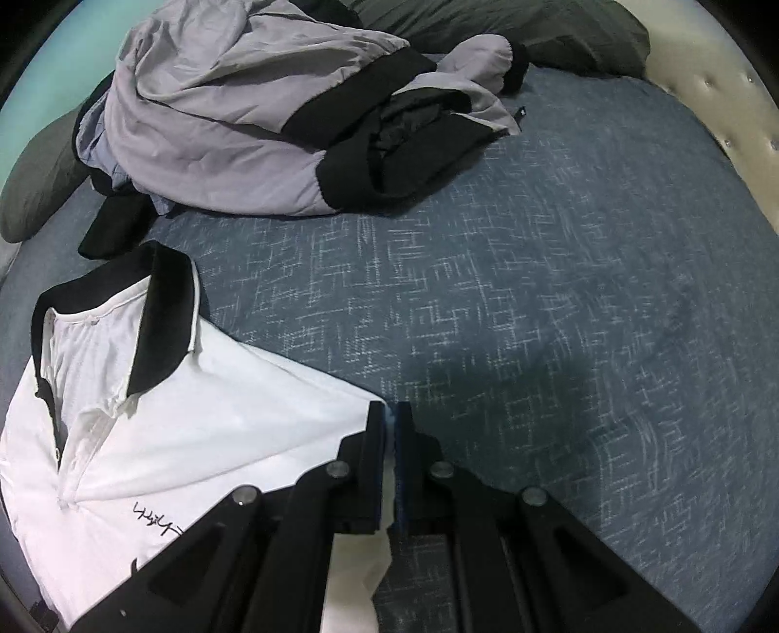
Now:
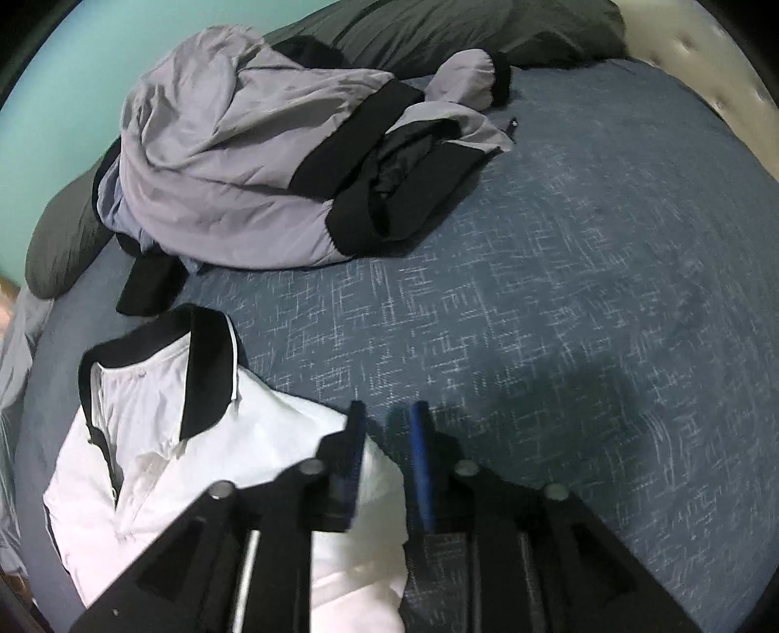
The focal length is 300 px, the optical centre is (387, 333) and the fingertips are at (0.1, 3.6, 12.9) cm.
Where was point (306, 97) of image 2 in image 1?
[316, 45]
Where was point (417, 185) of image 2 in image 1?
[419, 148]
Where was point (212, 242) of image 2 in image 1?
[188, 181]
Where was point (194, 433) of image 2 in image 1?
[144, 389]
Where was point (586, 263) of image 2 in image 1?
[584, 255]
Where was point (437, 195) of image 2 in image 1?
[438, 162]
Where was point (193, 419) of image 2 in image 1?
[143, 373]
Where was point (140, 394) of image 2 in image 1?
[91, 343]
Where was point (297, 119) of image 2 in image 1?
[303, 66]
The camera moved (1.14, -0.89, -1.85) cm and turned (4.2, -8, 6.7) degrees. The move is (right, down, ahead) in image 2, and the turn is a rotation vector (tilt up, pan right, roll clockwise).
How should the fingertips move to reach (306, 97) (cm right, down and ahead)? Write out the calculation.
Match in image 1: (316, 45)
Lens distortion: too large to triangulate
Depth by eye ≈ 19.8 cm
Right of the camera ≈ -7.3 cm
Down from the camera ≈ -21.2 cm
Offset = (right, down, depth) - fingertips = (-7.3, -21.2, 19.8) - (0.1, 3.6, 12.9) = (-7.4, -24.8, 6.9) cm
Between the fingers? no
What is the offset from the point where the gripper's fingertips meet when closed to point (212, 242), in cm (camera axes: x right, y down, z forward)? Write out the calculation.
Match in image 1: (188, 181)
Lens distortion: too large to triangulate
Depth by eye ≈ 23.6 cm
Right of the camera ≈ -16.4 cm
Down from the camera ≈ -8.5 cm
Offset = (right, down, depth) - fingertips = (-16.4, -8.5, 23.6) - (0.1, 3.6, 12.9) = (-16.5, -12.1, 10.7) cm
Between the fingers? no
